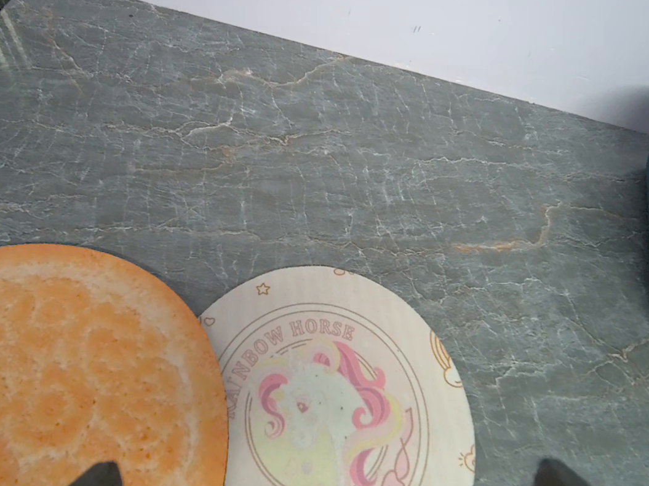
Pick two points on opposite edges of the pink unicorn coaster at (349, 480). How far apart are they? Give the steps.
True size ≈ 13.7 cm
Edge pixels: (229, 445), (473, 449)
Size in pixels = √((473 − 229)² + (449 − 445)²) = 244 px
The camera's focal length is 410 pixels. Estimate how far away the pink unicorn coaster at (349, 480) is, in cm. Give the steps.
Depth = focal length × true size ÷ size in pixels = 410 × 13.7 ÷ 244 = 23.0 cm
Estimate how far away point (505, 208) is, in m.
0.340
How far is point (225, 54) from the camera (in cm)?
37.3
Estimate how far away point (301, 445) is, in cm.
22.3
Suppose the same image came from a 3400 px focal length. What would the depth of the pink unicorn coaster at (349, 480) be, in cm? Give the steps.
Depth = focal length × true size ÷ size in pixels = 3400 × 13.7 ÷ 244 = 190.9 cm
